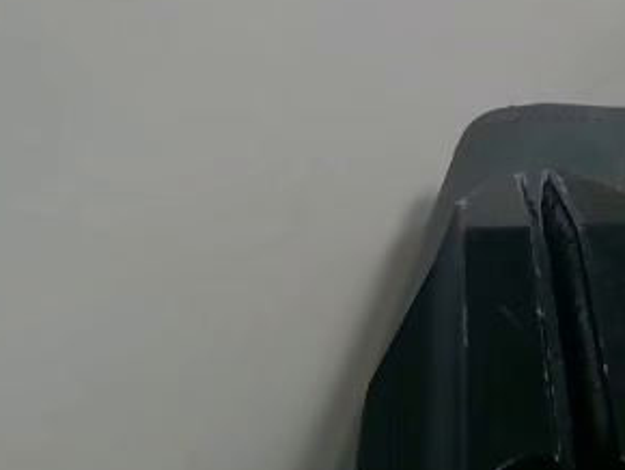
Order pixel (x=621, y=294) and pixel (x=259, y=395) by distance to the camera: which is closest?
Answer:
Pixel (x=621, y=294)
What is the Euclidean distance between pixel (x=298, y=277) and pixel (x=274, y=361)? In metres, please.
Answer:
0.024 meters
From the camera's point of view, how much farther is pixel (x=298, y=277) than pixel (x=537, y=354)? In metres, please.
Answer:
0.157 meters
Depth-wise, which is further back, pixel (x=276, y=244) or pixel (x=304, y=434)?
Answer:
Pixel (x=276, y=244)
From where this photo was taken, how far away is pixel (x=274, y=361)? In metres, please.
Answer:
0.206 meters
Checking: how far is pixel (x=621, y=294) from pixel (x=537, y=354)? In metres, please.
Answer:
0.009 meters
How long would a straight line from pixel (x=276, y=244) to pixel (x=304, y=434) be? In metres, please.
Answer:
0.055 meters
